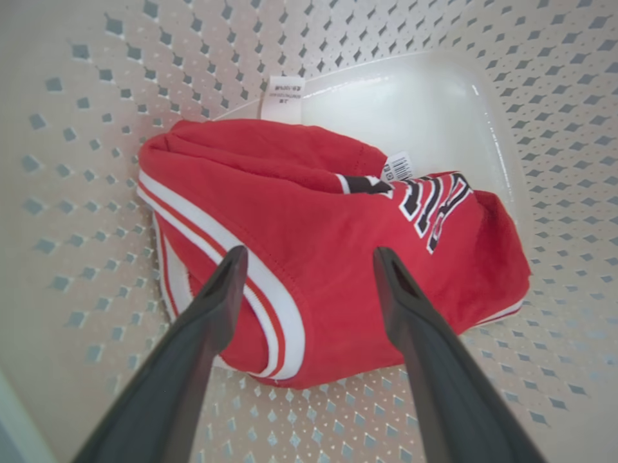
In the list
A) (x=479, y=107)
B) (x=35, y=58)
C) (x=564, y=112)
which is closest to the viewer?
(x=35, y=58)

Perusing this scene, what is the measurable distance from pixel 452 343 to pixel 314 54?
0.647ft

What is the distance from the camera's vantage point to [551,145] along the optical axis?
193mm

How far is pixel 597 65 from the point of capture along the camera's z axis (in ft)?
0.518

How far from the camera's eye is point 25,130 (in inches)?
4.14

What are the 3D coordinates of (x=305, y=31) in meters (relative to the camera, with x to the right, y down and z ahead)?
(-0.002, -0.118, 0.184)

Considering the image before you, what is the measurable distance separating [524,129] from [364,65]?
117 millimetres

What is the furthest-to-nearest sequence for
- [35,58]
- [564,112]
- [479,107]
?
1. [479,107]
2. [564,112]
3. [35,58]

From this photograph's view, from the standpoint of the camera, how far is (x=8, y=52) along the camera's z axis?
9.3 cm

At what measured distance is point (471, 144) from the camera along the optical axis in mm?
233

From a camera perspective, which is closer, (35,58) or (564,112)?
(35,58)

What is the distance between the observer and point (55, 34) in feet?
0.338

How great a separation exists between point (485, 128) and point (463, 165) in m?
0.030

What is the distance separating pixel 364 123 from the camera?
0.231m

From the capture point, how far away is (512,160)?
0.715ft

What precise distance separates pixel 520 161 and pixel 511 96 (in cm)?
4.4

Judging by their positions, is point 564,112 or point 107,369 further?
point 564,112

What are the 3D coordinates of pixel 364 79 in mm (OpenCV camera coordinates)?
(41, -112, 230)

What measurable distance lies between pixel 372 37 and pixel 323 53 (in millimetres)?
35

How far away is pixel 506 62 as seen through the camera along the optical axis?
0.195 m

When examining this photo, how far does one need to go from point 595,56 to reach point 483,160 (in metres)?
0.087

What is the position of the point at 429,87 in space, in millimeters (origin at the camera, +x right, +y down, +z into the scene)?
(90, -107, 232)
